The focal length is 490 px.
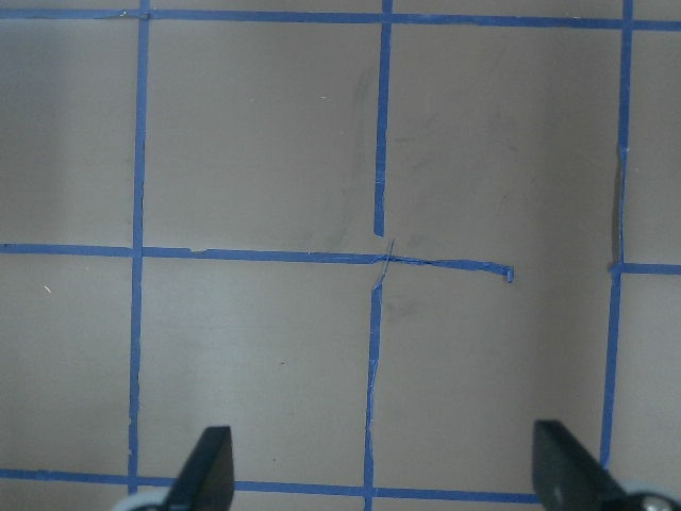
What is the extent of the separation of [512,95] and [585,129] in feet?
0.259

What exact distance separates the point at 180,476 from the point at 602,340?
0.478m

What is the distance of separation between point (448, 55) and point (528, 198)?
16.0cm

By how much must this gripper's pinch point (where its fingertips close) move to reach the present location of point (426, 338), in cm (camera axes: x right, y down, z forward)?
(7.2, 2.3, 33.6)

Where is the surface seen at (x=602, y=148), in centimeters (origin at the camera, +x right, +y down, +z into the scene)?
(25.5, -10.6, 48.2)

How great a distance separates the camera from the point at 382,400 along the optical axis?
1.642 ft

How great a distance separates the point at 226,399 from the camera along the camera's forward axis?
505mm

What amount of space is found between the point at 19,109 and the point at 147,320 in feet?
0.817

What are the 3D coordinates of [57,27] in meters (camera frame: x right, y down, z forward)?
(-0.283, -0.230, 0.490)

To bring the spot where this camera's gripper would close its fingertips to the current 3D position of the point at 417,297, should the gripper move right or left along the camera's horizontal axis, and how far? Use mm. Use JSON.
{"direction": "right", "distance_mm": 63}

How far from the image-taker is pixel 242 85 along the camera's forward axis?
0.488 meters

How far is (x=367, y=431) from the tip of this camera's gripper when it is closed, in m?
0.363

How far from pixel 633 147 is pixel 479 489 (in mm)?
373

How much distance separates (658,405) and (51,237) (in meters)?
0.634

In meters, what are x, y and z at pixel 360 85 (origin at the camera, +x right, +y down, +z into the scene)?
(0.018, -0.169, 0.485)

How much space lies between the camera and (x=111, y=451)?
20.13 inches

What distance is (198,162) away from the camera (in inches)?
19.43

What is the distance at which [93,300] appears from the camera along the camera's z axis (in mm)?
504

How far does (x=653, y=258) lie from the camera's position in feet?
1.592

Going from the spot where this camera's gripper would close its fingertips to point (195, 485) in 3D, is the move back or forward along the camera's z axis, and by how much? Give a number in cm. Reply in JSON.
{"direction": "back", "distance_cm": 4.8}

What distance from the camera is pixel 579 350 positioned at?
0.492 metres

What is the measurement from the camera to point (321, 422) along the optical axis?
0.504 metres
